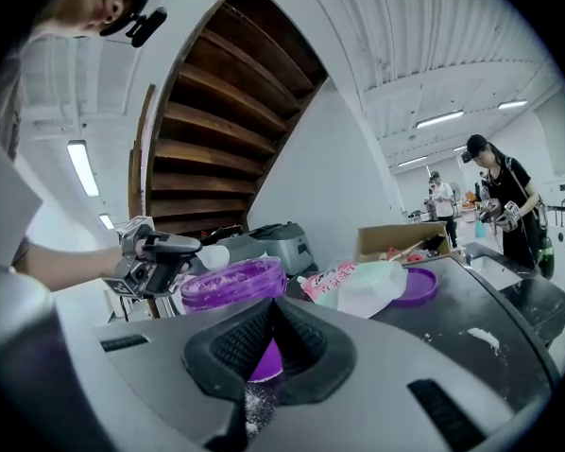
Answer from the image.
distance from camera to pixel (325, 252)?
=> 1.47m
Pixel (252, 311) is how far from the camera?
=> 0.08m
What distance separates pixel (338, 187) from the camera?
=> 1.31m
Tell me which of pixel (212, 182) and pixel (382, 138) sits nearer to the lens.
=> Pixel (212, 182)
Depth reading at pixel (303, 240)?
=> 1.31m
